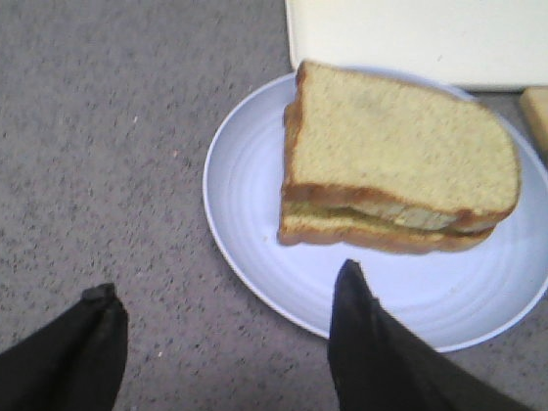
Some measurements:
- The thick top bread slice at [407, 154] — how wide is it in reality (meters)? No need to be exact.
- 0.14 m
